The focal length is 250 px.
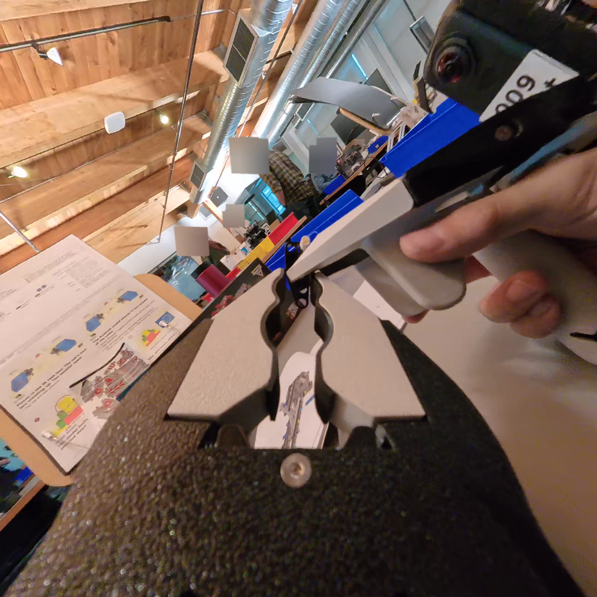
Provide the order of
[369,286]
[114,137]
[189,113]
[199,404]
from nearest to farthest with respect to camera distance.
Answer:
[199,404] → [369,286] → [114,137] → [189,113]

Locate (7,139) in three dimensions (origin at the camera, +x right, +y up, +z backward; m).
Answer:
(-2.816, 1.543, -2.425)

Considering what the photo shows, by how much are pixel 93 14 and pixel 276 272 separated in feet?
13.130

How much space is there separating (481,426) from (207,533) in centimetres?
6.4

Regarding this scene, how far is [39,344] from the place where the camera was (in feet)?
1.488

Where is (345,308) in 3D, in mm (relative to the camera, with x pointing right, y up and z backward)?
(19, -4, -103)

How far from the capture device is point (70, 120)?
8.938ft

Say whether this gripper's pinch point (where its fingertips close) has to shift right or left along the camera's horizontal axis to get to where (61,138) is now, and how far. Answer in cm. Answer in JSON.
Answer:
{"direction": "left", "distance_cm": 253.9}

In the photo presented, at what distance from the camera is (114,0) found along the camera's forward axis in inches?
80.93

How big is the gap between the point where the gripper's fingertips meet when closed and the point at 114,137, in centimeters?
517.2

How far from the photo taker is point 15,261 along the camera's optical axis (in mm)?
3921

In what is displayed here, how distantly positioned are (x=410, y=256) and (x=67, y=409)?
561 mm

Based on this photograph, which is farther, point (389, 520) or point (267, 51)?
point (267, 51)

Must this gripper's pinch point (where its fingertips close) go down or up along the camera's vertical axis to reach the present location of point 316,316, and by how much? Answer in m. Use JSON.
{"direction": "down", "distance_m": 0.022}

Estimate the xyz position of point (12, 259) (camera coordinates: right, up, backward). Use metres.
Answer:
(-4.468, 0.604, -3.910)

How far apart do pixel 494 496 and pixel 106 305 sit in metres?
0.623

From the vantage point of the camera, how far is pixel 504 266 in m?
0.126

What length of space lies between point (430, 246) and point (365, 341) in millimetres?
51

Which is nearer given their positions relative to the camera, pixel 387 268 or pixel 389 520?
pixel 389 520

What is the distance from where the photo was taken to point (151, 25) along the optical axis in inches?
112.99

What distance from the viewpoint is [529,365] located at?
0.147 meters

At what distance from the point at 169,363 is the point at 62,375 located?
0.525 metres

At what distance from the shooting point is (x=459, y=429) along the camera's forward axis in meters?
0.061

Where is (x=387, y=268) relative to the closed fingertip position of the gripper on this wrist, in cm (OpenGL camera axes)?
(4.1, -0.1, 3.8)

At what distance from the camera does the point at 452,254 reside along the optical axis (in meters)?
0.104

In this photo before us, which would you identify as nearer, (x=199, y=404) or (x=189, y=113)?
(x=199, y=404)

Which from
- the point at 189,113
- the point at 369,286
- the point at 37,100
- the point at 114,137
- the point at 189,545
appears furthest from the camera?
the point at 189,113
